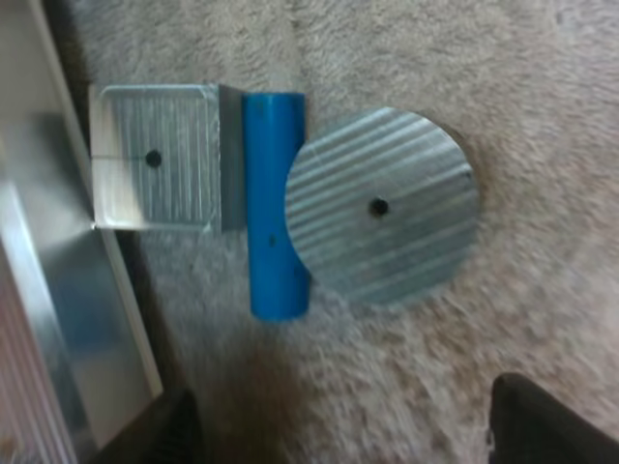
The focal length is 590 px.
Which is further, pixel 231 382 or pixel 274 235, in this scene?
pixel 231 382

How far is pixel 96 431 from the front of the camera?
0.508 feet

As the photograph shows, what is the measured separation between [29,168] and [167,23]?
6.4 centimetres

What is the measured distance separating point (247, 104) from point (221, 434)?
0.369 ft

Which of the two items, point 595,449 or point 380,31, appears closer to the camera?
point 595,449

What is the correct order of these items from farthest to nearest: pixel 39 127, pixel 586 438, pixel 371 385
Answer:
pixel 371 385 → pixel 39 127 → pixel 586 438

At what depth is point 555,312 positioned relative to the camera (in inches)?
6.49

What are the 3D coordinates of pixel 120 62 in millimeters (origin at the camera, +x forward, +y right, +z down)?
(191, -65, -58)

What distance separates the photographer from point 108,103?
0.534 feet

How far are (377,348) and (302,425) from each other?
3.8 centimetres

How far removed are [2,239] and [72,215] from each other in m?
0.022

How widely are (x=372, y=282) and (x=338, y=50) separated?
0.069 m

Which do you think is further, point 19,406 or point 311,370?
point 311,370

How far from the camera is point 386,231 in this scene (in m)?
0.146

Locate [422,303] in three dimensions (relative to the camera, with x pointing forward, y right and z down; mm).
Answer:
(175, 30, 18)

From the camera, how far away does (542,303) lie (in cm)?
16.5

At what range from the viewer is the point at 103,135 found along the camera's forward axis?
16.5cm

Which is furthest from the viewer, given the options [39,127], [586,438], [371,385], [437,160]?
[371,385]

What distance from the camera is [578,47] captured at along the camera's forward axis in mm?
153

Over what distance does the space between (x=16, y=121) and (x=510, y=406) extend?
0.451ft

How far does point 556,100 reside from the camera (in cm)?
15.6

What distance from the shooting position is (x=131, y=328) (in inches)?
6.87

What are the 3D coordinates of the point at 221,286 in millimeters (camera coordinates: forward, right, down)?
(194, -33, 15)
